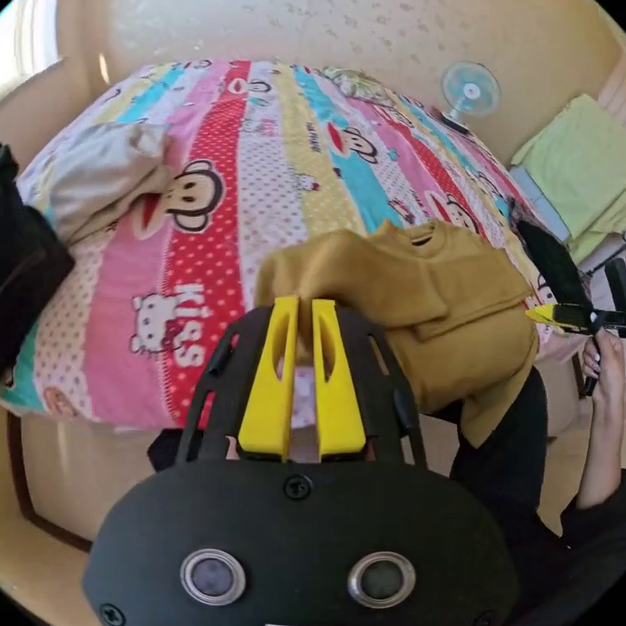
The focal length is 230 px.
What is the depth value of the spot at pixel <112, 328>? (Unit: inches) About 9.2 in from the camera.
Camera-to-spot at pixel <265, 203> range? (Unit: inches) The camera is 14.7 in from the spot at pixel <265, 203>.
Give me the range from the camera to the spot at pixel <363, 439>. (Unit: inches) Depth: 2.5 in.
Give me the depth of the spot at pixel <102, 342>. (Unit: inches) Around 8.8 in.
